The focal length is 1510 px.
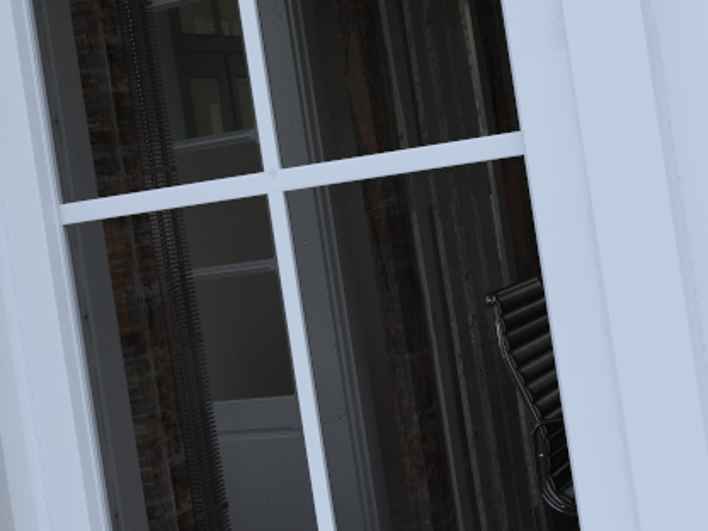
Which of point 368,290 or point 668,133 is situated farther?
point 368,290

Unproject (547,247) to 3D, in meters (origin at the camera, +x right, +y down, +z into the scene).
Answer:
(0.18, -0.02, 1.42)

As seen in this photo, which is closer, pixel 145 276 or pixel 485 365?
pixel 145 276

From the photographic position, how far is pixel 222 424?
504 centimetres

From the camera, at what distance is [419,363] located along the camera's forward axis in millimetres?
4518

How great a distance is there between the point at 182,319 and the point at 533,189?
6.89 feet

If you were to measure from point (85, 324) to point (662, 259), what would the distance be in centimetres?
199

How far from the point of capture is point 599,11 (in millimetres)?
1360

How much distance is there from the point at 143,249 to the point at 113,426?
42 cm

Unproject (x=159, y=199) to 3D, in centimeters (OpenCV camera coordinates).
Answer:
(-21, -7, 161)

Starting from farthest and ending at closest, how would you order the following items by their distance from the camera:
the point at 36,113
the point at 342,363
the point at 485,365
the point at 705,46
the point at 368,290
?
the point at 368,290
the point at 485,365
the point at 342,363
the point at 36,113
the point at 705,46

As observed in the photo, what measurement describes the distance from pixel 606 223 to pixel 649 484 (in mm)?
237

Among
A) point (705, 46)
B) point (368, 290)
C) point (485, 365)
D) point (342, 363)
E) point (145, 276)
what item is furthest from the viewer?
point (368, 290)

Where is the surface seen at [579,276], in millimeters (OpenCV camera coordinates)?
(206, 10, 1410)

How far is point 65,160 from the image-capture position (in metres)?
3.15

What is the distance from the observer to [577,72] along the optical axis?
1.37 m

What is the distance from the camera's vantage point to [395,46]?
15.6 feet

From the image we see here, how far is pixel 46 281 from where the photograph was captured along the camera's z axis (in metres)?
1.65

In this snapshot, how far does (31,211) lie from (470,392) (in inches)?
137

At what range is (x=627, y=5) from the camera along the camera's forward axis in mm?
1351

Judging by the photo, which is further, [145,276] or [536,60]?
[145,276]

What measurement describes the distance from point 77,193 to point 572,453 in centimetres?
193

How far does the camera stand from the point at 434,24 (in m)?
5.11
